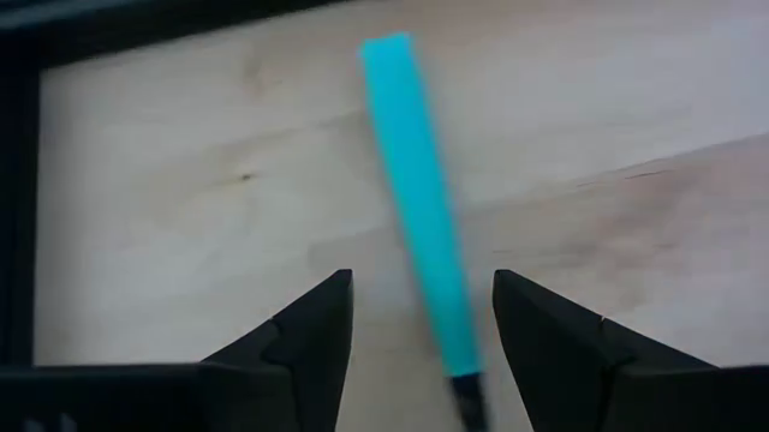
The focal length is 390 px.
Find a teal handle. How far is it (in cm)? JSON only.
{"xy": [413, 191], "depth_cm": 11.9}
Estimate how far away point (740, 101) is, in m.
0.132
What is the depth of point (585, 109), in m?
0.133
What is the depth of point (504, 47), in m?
0.142
